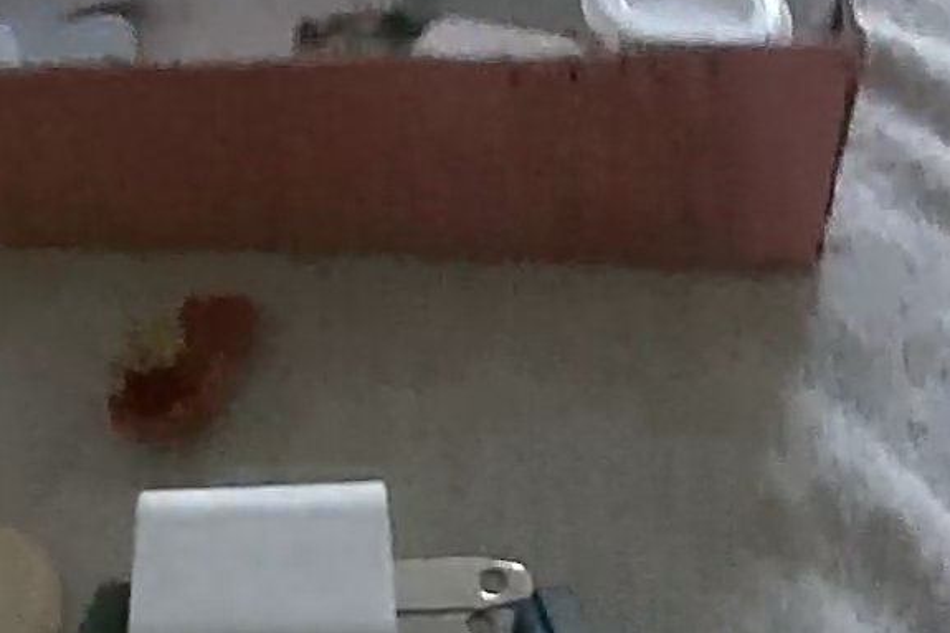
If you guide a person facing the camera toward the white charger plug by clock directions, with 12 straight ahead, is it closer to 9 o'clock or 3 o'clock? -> 3 o'clock
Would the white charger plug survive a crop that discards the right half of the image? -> yes
